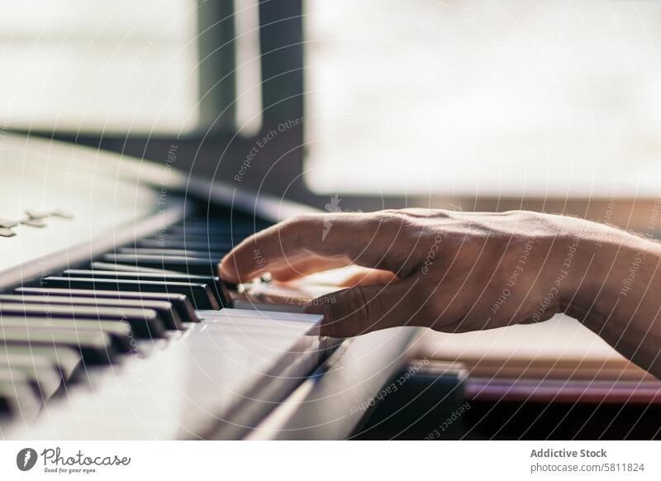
<question>how far away is the black piano key @ (x=109, y=294) from the camera in this shot</question>
<answer>About 46.0 cm</answer>
